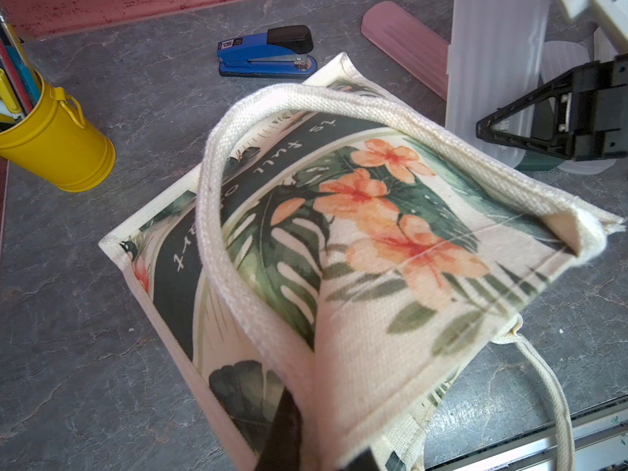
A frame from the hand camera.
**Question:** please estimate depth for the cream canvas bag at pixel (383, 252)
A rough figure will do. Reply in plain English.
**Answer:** Approximately 9 cm.

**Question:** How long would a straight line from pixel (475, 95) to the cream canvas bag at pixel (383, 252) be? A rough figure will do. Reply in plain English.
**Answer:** Estimated: 27 cm.

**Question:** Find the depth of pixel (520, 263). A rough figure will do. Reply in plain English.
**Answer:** It's roughly 9 cm from the lens.

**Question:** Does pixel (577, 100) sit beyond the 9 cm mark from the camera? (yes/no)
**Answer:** Yes.

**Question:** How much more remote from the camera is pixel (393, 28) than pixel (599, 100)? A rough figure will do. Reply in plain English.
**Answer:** That's about 26 cm.

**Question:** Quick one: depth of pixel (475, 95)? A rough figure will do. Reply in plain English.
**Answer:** 28 cm from the camera.

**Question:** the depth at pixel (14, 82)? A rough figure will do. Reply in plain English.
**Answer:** Roughly 27 cm.

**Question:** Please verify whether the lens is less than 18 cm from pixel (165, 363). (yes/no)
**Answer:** No.

